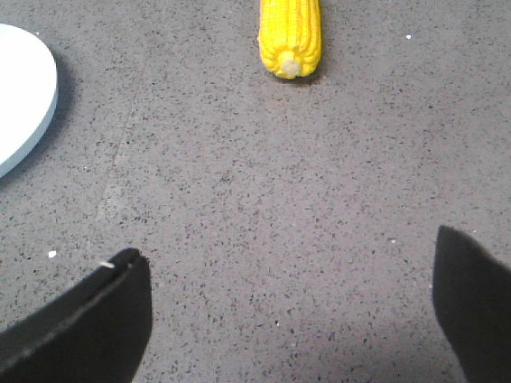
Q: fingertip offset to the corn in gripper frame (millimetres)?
left: 2 mm; up: 41 mm; forward: 253 mm
